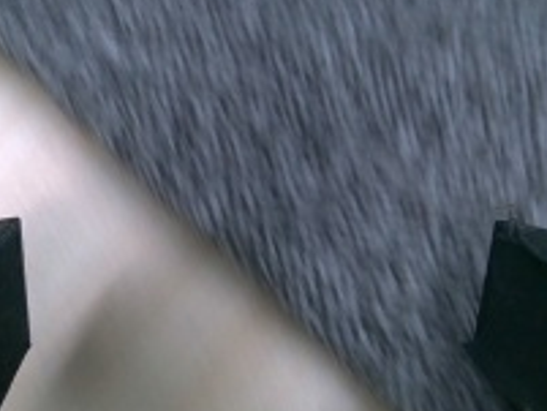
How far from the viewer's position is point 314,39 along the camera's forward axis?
0.13 meters

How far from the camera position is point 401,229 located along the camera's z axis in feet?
0.39

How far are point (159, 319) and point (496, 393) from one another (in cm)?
6.0

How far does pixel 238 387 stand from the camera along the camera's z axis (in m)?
0.11

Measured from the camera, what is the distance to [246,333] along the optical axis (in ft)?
0.37

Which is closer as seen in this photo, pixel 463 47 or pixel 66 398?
pixel 66 398

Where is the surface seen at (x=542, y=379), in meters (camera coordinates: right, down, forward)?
(0.036, 0.024, 0.084)

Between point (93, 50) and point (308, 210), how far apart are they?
58mm

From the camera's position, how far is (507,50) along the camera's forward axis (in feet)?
0.42

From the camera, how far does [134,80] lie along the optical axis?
0.12 m

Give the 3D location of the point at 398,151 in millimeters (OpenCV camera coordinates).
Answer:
(24, -11, 122)

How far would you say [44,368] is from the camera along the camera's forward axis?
0.11 metres

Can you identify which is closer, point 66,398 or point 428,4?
point 66,398

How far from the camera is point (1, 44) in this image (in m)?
0.13

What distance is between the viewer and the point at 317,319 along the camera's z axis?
0.370 ft

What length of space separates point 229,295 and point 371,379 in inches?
1.20

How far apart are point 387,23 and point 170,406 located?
9.0cm

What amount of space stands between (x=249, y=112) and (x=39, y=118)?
4.5 cm

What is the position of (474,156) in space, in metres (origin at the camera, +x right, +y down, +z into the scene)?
(0.039, -0.010, 0.122)
